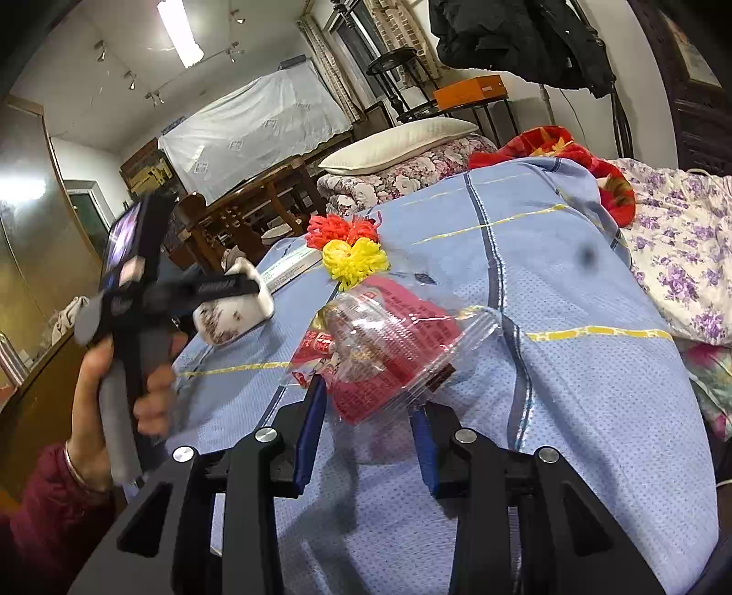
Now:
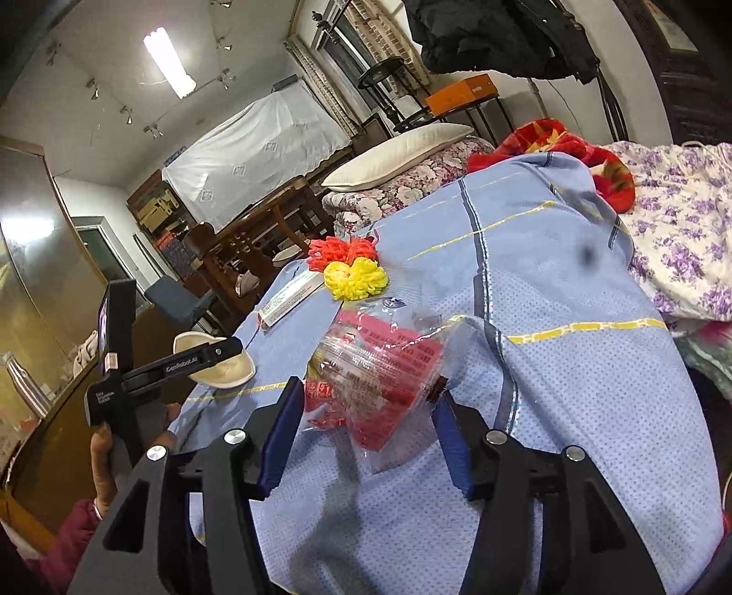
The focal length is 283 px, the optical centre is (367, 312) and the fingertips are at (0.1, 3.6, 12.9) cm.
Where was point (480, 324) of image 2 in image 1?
[497, 317]
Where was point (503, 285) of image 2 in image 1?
[517, 280]
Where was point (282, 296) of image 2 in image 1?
[273, 272]
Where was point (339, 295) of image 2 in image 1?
[338, 275]
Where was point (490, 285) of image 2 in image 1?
[505, 278]
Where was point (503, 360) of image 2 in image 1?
[519, 356]
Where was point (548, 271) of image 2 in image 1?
[560, 272]
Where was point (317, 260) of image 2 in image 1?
[316, 236]
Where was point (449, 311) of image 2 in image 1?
[464, 301]
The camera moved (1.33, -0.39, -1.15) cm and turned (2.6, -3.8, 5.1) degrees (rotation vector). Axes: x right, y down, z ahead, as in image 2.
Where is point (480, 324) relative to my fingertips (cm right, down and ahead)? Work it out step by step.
Same point in image 1: (497, 317)
Lens distortion: too large to triangulate
Depth by eye ≈ 12.6 cm
Right of the camera ≈ 5.3 cm
Down from the camera ≈ 0.6 cm
From the fingertips = (right, down, depth) - fingertips = (5.3, 0.6, 12.6) - (0.1, 3.6, 12.9) = (5.2, -3.0, -0.3) cm
Would the fingertips close on that exact spot? no
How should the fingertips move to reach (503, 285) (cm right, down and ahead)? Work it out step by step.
Same point in image 1: (517, 280)
Lens distortion: too large to triangulate
Depth by eye ≈ 14.4 cm
Right of the camera ≈ 7.5 cm
Down from the camera ≈ -1.5 cm
From the fingertips = (right, down, depth) - fingertips = (7.5, -1.5, 14.4) - (0.1, 3.6, 12.9) = (7.4, -5.1, 1.5) cm
Would the fingertips close on that exact spot? no
